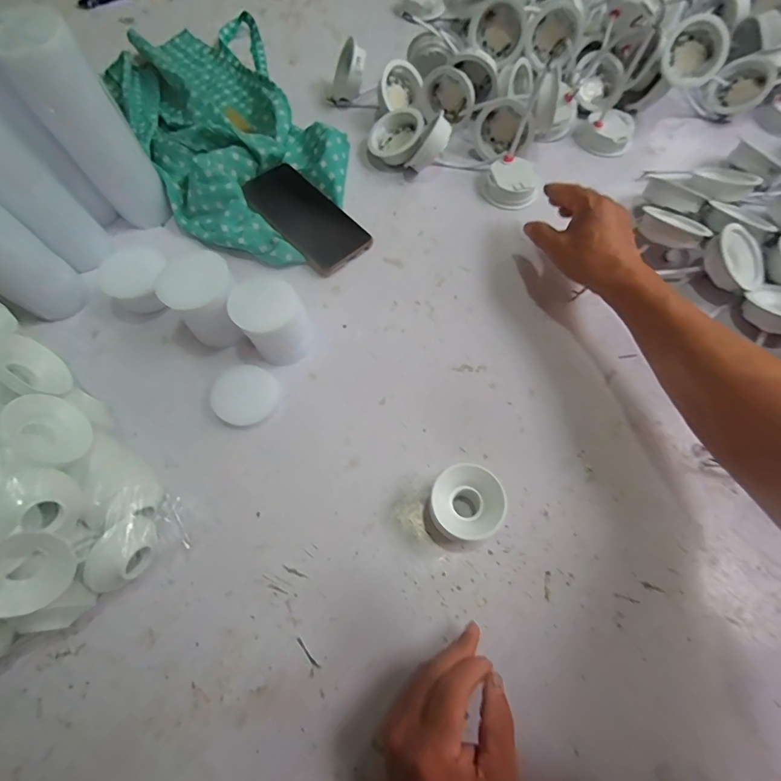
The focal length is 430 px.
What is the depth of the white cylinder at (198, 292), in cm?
40.4
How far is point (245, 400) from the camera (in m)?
0.404
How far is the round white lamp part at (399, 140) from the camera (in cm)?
53.6
